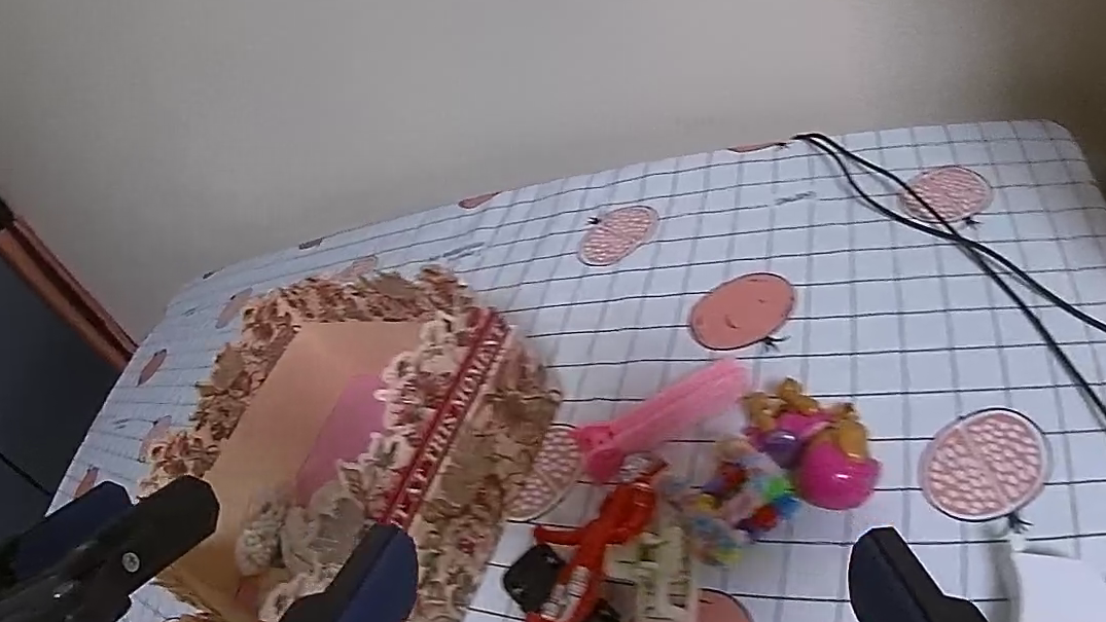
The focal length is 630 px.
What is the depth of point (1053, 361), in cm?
29.4
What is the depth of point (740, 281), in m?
0.421
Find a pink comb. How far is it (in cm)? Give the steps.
Pixel: (716, 386)
Endpoints: (583, 458), (749, 380)
Span in pixels = sqrt((749 - 583)^2 + (458 - 380)^2) = 183 px
True span ≈ 10.1 cm
Distance from the camera = focal length * true span / span in pixels = 630 * 10.1 / 183 = 34.8 cm
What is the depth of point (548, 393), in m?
0.396
